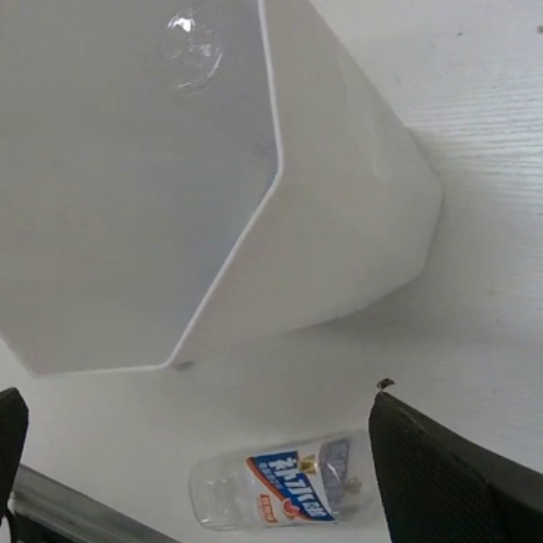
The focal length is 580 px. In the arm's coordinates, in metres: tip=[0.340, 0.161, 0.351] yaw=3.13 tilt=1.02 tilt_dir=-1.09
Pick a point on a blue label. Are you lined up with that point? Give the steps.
Blue label: pixel (277, 469)
Where the gripper would land if lowered straight down: (496, 347)
Gap right in the image ≈ -0.147 m
Gap up in the image ≈ -0.102 m
Image right, in the arm's axes = (cos(yaw), sin(yaw)) = (cos(3.13), sin(3.13)) = (-1.000, 0.012)
Image up, in the arm's axes = (-sin(yaw), cos(yaw)) = (-0.012, -1.000)
Move = gap right · image right + gap up · image up = -0.147 · (-1.000, 0.012) + (-0.102) · (-0.012, -1.000) = (0.148, 0.100) m
New position = tip + move = (0.340, 0.161) + (0.148, 0.100) = (0.488, 0.261) m
Length of the move = √(0.148² + 0.100²) = 0.179 m
Lined up (within 0.02 m)? 0.179 ≥ 0.02, so no
